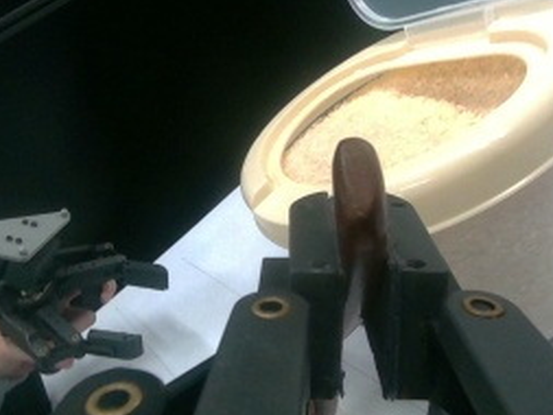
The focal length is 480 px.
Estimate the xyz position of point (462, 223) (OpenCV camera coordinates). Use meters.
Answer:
(0.078, 0.007, 0.195)

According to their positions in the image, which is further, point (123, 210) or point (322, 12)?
point (322, 12)

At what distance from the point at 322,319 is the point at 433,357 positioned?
19 mm

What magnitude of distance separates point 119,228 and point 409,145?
1089 mm

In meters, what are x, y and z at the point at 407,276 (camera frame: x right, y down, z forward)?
(0.021, 0.011, 0.076)

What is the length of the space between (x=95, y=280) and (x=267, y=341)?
393 mm

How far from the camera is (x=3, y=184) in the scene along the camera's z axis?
108.9cm

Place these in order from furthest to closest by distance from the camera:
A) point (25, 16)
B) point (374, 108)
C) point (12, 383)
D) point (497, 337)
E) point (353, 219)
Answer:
point (25, 16), point (12, 383), point (374, 108), point (353, 219), point (497, 337)

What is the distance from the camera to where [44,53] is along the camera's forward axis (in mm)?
1091

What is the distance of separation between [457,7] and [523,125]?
0.418ft

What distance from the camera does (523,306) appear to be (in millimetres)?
221

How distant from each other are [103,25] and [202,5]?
0.262m

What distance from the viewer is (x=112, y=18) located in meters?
1.153

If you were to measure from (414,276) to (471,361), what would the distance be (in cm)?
1.8

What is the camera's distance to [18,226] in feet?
1.255

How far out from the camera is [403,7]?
0.302 metres

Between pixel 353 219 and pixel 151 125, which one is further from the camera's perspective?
pixel 151 125

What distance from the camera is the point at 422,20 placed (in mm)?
292

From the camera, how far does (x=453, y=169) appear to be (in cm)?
17.8

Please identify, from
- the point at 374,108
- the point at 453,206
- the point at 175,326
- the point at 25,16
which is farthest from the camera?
the point at 25,16

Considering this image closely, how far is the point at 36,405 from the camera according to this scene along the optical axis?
0.505 meters

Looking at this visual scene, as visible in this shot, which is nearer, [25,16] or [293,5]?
[25,16]

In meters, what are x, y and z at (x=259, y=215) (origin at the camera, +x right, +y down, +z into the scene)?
(-0.008, 0.004, 0.241)
